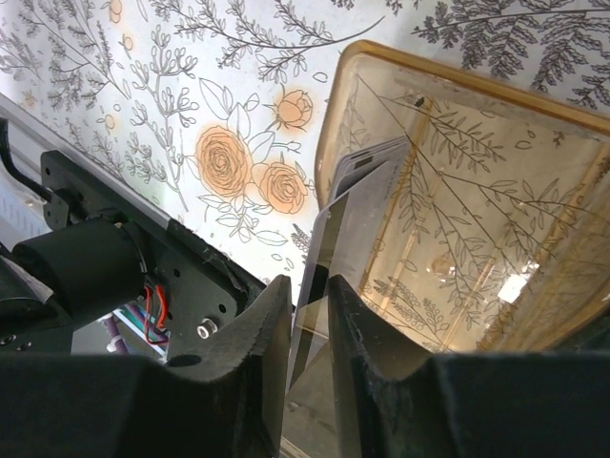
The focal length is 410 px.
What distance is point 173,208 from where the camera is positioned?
0.261 m

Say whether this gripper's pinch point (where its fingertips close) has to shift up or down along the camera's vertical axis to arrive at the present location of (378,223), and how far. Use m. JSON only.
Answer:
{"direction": "up", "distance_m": 0.022}

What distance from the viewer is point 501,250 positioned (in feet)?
0.529

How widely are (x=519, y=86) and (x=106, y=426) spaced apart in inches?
6.13

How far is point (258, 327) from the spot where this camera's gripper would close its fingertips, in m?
0.056

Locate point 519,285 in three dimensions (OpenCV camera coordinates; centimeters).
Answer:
(8.5, 2.3, 16.1)

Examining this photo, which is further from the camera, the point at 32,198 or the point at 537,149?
the point at 32,198

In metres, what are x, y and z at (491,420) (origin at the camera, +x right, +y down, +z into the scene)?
(0.014, 0.014, 0.030)

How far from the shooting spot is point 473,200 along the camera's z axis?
0.529ft

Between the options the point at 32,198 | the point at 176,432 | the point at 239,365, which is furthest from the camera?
the point at 32,198

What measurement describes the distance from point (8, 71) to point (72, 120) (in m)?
0.080

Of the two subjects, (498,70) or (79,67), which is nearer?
(498,70)

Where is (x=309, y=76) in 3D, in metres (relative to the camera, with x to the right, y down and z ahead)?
(0.002, -0.067, 0.182)

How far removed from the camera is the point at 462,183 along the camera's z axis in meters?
0.161

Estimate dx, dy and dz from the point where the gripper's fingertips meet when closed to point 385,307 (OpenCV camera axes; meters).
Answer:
(0.037, 0.018, 0.050)

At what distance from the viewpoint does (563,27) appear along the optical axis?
129 mm

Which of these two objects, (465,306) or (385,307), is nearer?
(465,306)

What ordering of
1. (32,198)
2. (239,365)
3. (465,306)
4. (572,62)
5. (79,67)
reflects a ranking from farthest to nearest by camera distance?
(32,198), (79,67), (465,306), (572,62), (239,365)

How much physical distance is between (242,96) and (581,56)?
14.2 centimetres

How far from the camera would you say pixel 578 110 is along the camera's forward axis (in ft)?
0.440

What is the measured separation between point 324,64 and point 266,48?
3.1cm

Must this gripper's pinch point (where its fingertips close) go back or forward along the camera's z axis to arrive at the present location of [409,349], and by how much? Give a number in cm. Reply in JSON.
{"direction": "back", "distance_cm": 6.9}

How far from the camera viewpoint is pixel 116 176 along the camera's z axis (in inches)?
11.19

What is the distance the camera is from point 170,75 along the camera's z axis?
0.226 m

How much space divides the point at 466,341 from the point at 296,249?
0.093 m

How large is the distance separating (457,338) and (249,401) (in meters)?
0.145

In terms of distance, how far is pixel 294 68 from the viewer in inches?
7.28
